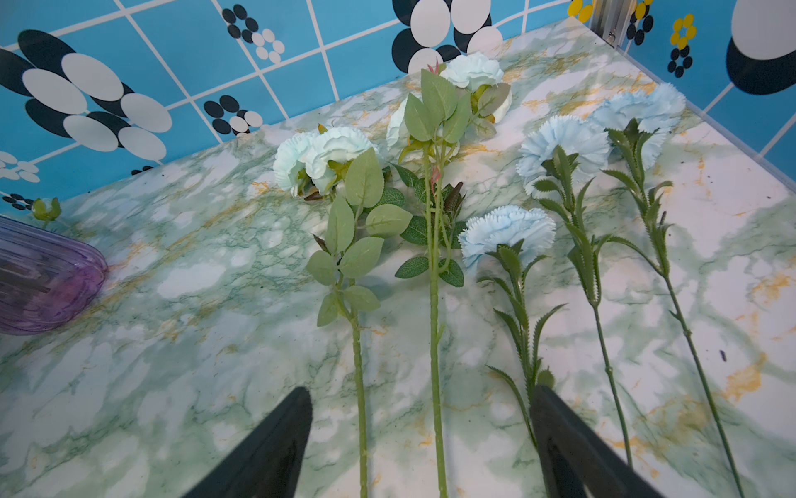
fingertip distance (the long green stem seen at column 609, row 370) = 160 millimeters
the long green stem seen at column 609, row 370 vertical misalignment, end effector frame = 65 millimeters down
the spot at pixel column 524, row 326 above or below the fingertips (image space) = above
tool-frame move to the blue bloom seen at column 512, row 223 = 69 millimeters right; 11 millimeters up; 121 millimeters forward
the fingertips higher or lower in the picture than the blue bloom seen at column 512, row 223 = lower
